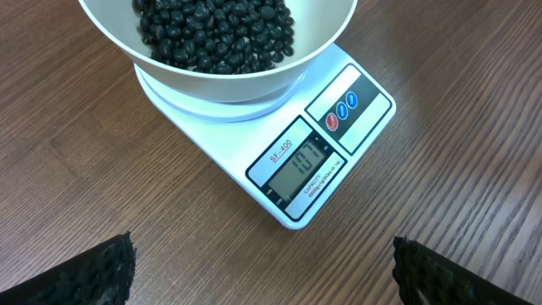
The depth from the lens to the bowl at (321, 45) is 16.5 centimeters.
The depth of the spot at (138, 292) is 20.0 centimeters.
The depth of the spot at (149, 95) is 22.0 centimeters.
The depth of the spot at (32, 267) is 19.6 centimeters.
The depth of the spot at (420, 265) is 8.4 centimeters.
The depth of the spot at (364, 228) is 23.5 centimeters.
